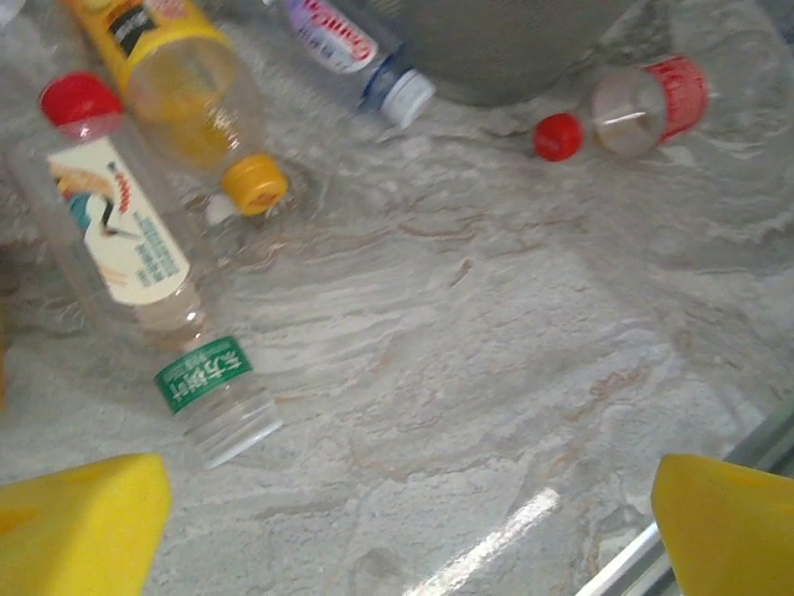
**What's the lateral misalignment of the purple-labelled bottle at <341, 30> relative to the jaws? (Unit: cm)**
left 3.9 centimetres

**please estimate depth for the small red-labelled bottle at <639, 104>
(Unit: cm)**
~33.2 centimetres

**What distance lies between the orange bottle at <175, 75> and the tips of the gripper? (Unit: cm)**
~23.7 centimetres

**Does the small red-labelled bottle at <639, 104> appear on the left or right relative to the tool tip?**
right

**Does the TCP fall short of the purple-labelled bottle at <341, 30> after 44 centimetres along its heading?**
no

